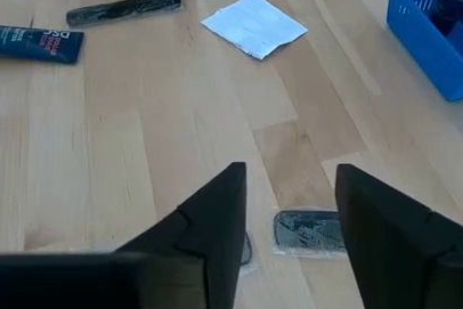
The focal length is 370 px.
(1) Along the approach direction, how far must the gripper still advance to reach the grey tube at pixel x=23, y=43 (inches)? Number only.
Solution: 10.4
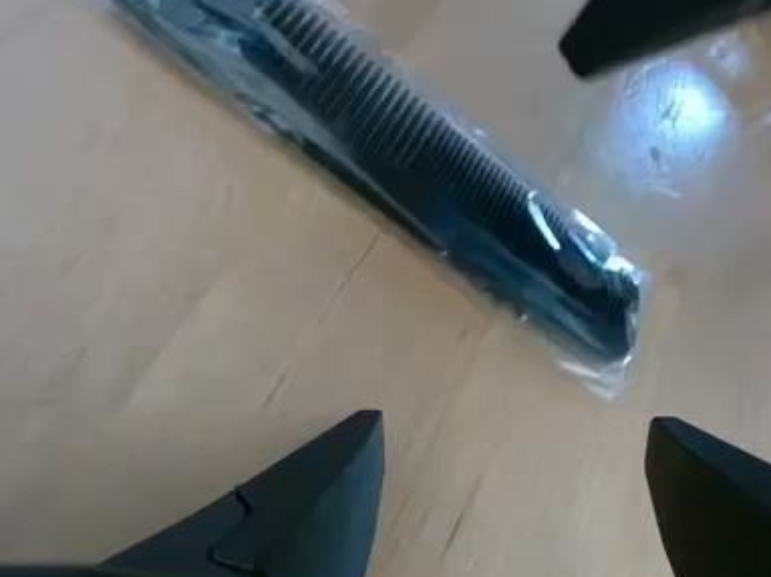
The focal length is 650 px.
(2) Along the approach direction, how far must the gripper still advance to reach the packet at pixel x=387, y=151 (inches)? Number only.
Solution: 1.5
